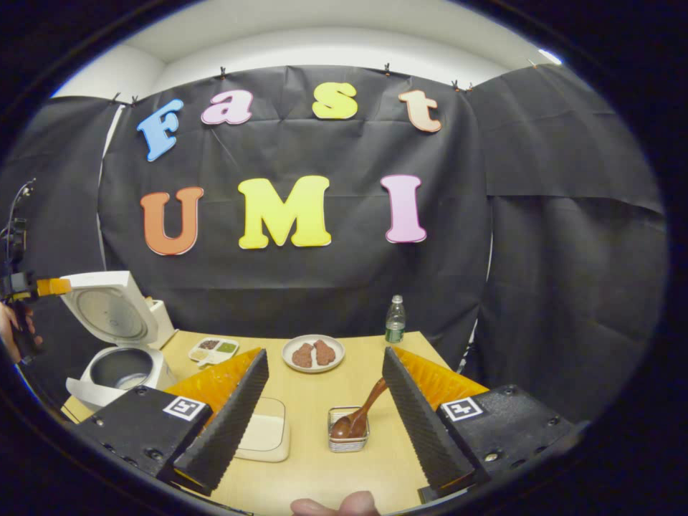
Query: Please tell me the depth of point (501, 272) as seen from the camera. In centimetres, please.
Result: 87.2 centimetres
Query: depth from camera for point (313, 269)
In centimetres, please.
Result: 88.5 centimetres
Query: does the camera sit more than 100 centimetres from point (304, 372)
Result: no
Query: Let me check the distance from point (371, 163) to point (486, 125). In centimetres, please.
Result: 73.5 centimetres
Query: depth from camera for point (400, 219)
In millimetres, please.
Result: 909 millimetres
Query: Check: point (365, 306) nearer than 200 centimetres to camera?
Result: yes
